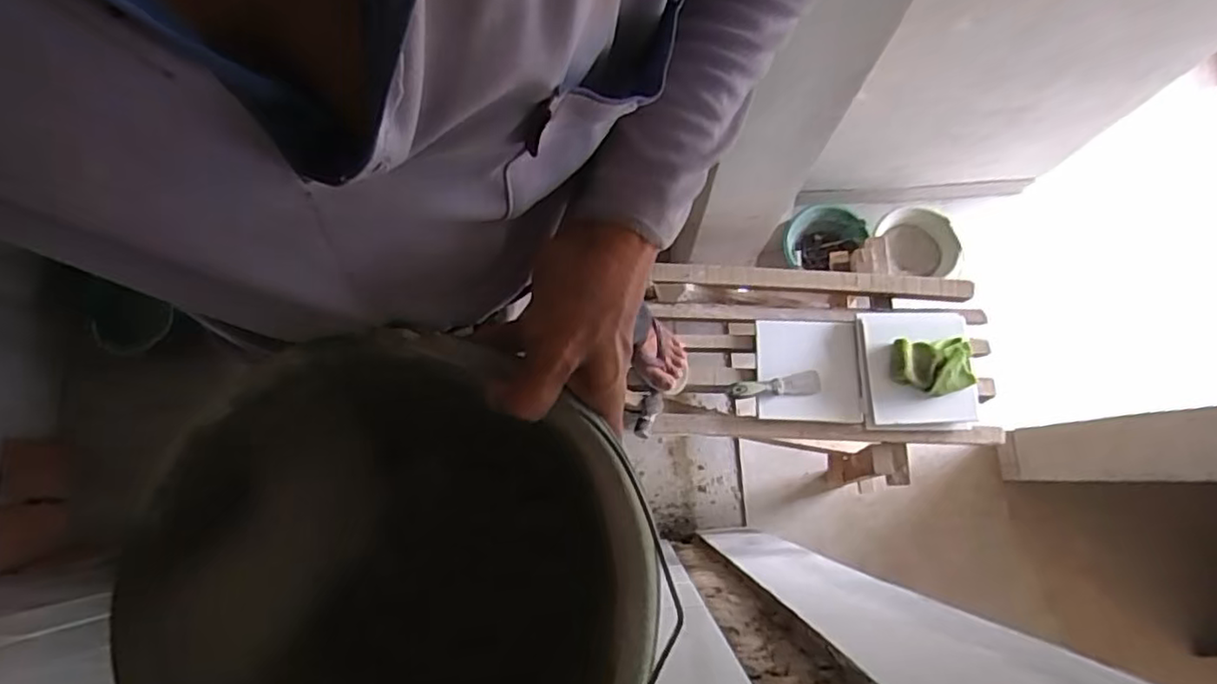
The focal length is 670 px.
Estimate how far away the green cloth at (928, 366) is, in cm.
126.4
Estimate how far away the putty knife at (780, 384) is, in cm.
127.7
